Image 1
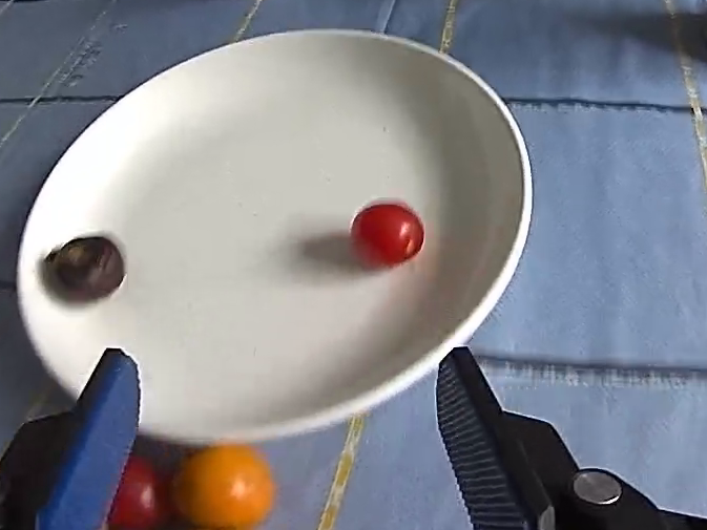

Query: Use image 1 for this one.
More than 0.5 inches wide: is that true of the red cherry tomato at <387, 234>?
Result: Yes.
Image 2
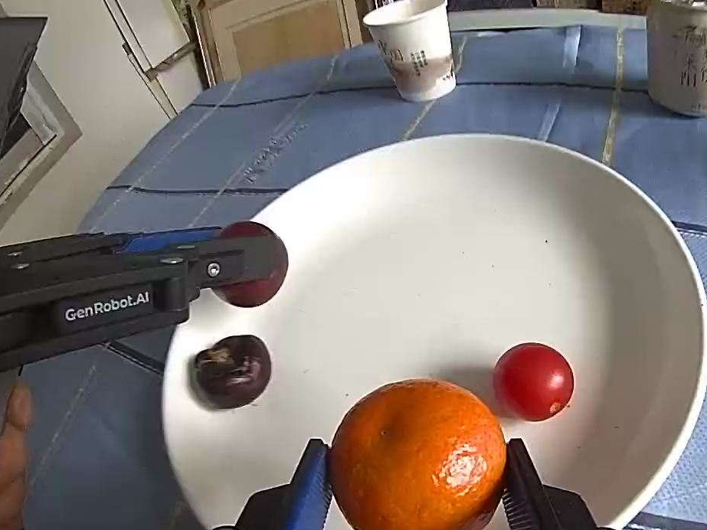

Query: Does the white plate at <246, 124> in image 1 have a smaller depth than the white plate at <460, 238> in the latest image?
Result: No.
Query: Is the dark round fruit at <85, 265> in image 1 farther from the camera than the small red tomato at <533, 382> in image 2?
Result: Yes.
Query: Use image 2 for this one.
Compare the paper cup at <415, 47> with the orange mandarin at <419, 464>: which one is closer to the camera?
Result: The orange mandarin.
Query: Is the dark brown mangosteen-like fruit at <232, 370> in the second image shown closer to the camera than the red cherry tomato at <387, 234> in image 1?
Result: Yes.
